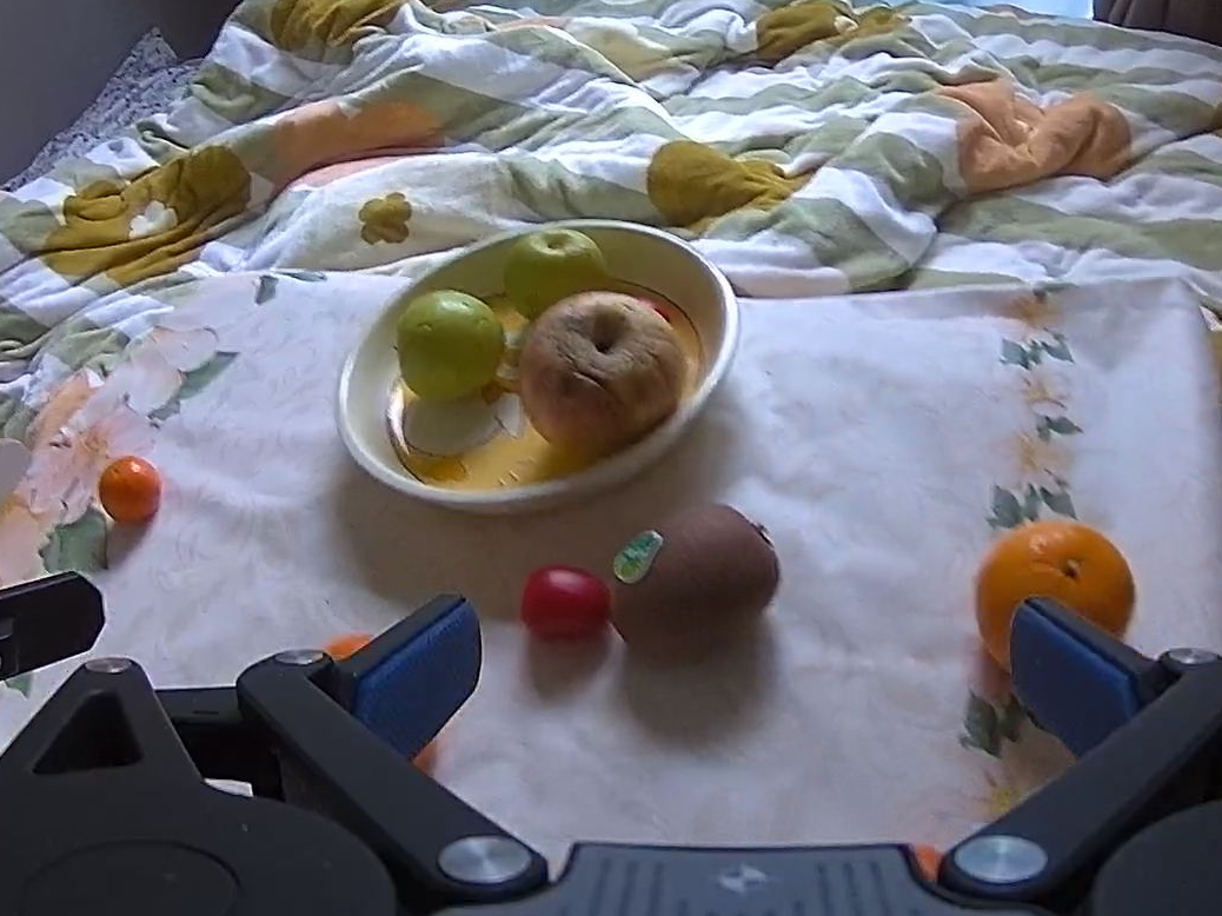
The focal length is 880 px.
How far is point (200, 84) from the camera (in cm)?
107.4
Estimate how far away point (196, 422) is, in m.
0.44
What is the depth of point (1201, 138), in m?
0.87
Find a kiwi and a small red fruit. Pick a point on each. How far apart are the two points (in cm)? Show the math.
Kiwi: at (693, 576), depth ≈ 29.5 cm
Small red fruit: at (564, 602), depth ≈ 31.2 cm
Gap across the image ≈ 5.1 cm
Depth gap = 31.2 − 29.5 = 1.7 cm
Straight-line distance = √(gap across the image² + depth gap²) = √(5.1² + 1.7²) = 5.4 cm
